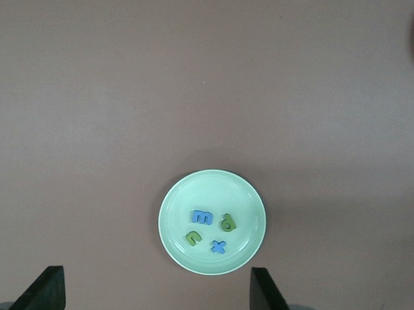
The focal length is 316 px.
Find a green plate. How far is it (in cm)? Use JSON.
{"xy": [178, 204], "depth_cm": 60.3}
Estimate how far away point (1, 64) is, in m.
0.587
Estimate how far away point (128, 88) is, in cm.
59.3
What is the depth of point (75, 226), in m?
0.610
